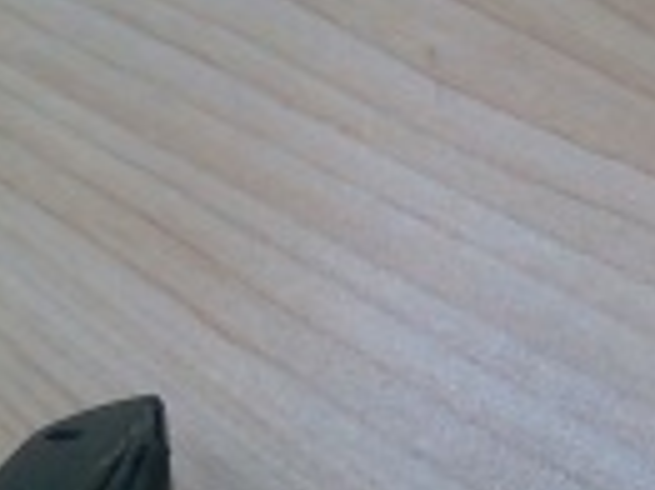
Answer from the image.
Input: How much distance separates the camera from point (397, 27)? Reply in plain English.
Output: 15.0 cm from the camera.
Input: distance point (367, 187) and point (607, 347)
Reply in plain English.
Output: Best guess: 3.5 cm.
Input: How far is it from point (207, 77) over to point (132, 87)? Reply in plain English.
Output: Approximately 1.0 cm.
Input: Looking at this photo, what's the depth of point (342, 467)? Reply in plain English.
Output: 11.1 cm or so.
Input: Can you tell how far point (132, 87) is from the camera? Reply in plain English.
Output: I'd estimate 14.7 cm.
